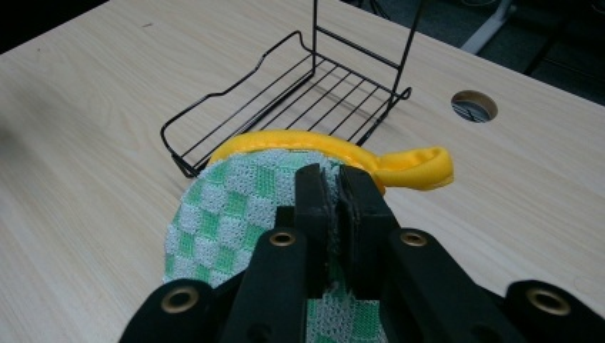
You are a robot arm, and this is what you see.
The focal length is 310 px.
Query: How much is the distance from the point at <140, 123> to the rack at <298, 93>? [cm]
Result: About 18.5cm apart.
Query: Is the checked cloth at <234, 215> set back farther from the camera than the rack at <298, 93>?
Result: nope
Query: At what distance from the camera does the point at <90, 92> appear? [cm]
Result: It's 38.6cm away.
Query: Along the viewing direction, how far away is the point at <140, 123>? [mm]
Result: 352mm, roughly.
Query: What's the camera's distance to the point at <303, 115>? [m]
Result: It's 0.351m away.
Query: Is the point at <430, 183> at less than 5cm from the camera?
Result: nope
